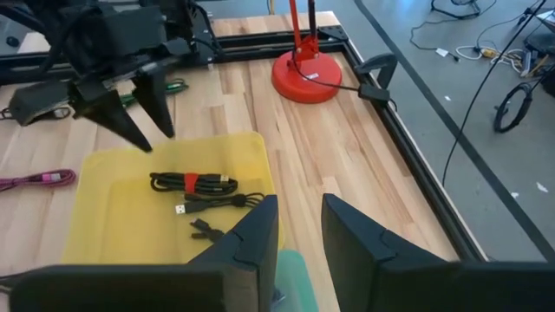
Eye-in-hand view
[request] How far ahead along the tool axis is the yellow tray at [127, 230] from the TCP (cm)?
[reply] 24.1 cm
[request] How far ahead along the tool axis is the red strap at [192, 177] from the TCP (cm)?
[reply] 28.9 cm
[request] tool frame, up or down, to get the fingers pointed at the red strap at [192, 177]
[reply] down
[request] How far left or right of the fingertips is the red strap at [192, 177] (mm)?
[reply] 136 mm to the left
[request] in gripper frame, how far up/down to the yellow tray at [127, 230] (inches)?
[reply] 7.1 in down
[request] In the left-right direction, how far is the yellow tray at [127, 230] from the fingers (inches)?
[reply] 8.7 in to the left
